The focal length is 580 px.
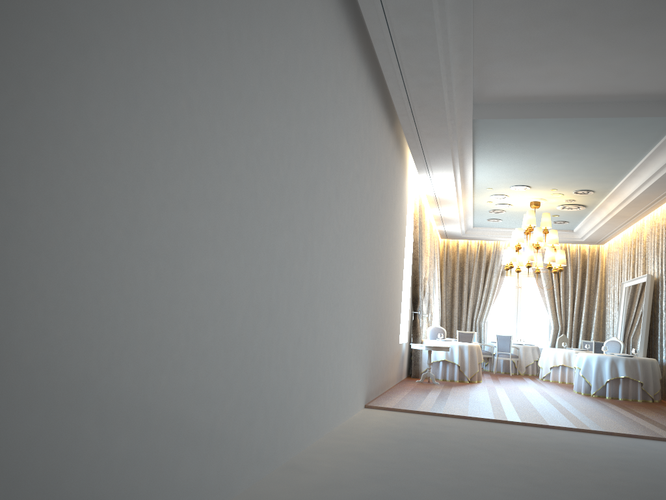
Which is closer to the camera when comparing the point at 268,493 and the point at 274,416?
the point at 268,493

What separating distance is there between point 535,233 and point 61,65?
12535 millimetres

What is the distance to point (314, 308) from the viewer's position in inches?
204

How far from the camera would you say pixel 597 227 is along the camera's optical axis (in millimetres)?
15359

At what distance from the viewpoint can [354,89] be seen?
6.39 meters

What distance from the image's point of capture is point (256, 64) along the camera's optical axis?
3.62m

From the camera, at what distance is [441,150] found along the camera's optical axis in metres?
9.67

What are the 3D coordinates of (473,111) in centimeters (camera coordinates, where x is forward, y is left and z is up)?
(886, -216, 212)

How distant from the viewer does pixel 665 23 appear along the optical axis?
626 cm

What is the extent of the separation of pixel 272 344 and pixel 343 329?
7.58 ft

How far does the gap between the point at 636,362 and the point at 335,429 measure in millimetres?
7925

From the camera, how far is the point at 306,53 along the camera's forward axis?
460 centimetres

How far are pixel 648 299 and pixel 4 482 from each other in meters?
13.2

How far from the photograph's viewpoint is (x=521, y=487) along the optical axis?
4.34 m

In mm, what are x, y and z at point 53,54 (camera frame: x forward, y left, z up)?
(1915, 929, 649)

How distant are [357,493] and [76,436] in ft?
7.44

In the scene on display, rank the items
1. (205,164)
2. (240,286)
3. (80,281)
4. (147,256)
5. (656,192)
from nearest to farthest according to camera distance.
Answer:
(80,281), (147,256), (205,164), (240,286), (656,192)

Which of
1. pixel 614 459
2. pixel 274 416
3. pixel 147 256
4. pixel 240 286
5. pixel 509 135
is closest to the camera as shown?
pixel 147 256

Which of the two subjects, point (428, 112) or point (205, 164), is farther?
point (428, 112)

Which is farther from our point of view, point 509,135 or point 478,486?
point 509,135

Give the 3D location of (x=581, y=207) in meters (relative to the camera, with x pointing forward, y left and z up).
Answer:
(13.99, -6.02, 1.03)

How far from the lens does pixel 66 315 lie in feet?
6.66

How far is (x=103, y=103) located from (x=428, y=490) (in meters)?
3.30
